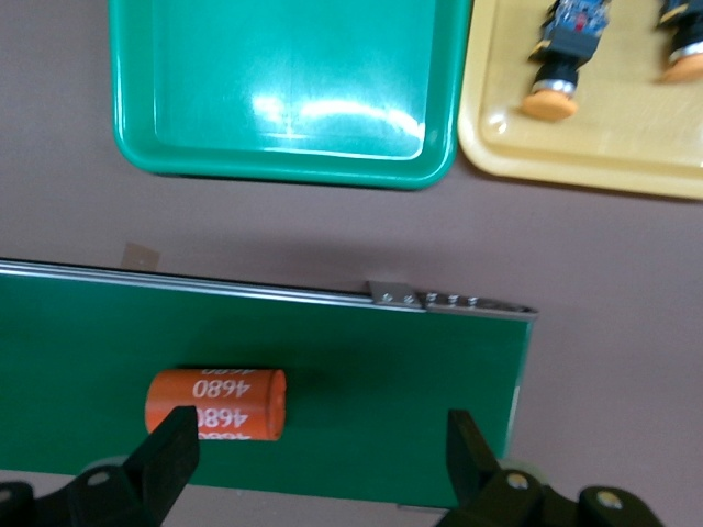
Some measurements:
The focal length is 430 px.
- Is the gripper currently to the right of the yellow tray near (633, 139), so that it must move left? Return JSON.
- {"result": false}
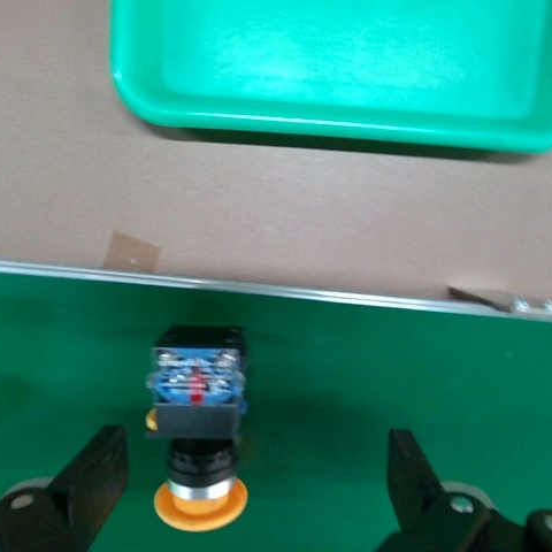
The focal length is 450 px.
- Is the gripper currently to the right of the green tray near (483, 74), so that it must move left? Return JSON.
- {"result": false}
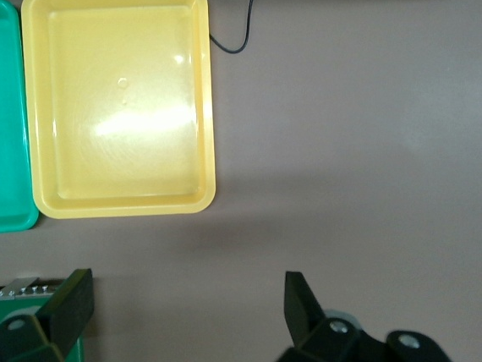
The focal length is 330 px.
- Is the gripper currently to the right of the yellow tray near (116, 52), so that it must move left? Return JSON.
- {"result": true}
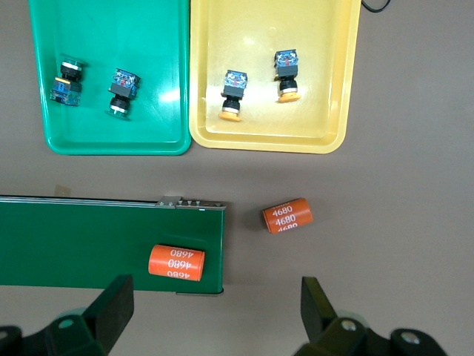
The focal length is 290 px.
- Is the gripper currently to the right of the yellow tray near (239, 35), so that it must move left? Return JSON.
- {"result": false}
